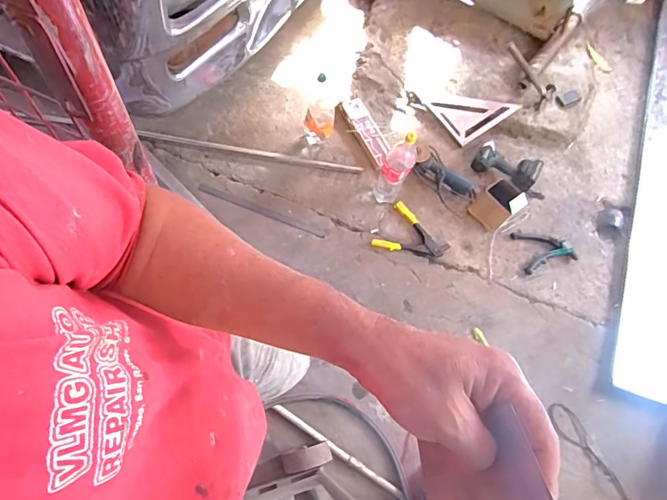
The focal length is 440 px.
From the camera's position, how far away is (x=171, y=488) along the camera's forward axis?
301 millimetres

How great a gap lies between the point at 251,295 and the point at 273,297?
17 mm

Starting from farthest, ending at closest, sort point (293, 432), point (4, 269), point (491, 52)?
point (491, 52)
point (293, 432)
point (4, 269)

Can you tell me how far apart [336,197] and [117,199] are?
1465 mm

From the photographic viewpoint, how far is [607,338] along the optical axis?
70.45 inches

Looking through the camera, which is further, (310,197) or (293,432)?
(310,197)

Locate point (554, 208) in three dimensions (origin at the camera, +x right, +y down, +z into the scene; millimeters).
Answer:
(893, -166, 1934)

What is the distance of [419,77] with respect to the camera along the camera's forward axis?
6.859ft

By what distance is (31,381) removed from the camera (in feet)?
0.571

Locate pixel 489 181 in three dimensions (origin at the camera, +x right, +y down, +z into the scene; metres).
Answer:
(0.637, -0.283, 1.928)

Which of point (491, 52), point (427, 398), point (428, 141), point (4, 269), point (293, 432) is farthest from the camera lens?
point (491, 52)

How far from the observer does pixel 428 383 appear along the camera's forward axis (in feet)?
0.891

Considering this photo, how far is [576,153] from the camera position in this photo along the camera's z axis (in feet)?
6.825

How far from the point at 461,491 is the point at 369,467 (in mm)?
1200

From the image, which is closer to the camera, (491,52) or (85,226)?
(85,226)

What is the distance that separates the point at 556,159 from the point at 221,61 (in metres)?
1.497

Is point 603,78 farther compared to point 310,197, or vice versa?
point 603,78

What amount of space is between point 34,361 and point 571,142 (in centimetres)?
232.5

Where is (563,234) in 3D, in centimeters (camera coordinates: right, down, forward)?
(91.9, -5.9, 191.1)

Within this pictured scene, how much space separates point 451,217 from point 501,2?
1.235 meters

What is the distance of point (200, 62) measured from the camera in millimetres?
1239

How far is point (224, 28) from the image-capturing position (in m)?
1.240

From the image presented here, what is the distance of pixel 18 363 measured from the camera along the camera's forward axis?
0.168 meters
